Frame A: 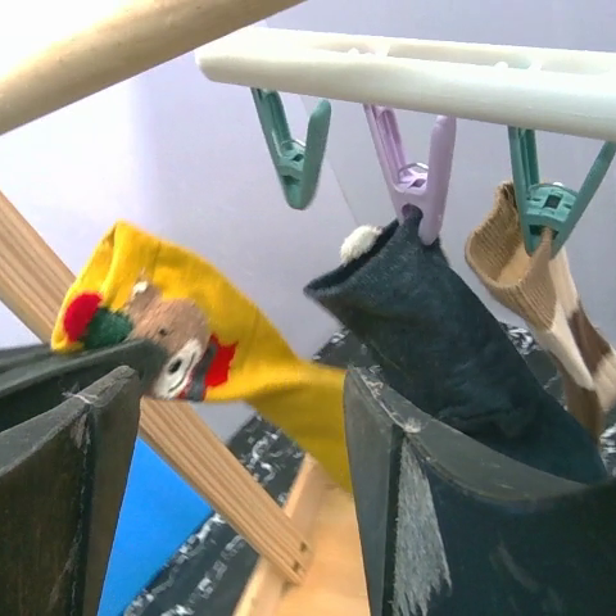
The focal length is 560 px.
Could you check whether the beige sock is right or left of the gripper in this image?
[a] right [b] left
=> a
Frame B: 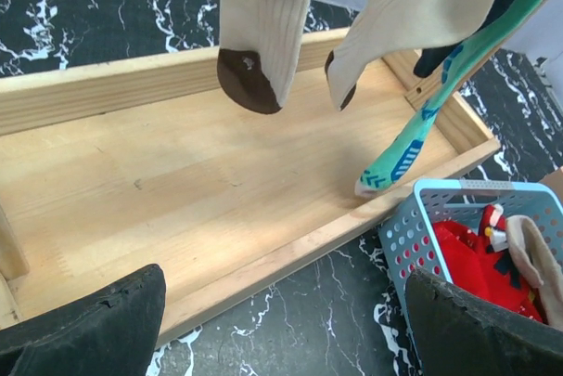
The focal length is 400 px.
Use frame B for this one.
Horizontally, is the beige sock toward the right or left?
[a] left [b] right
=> b
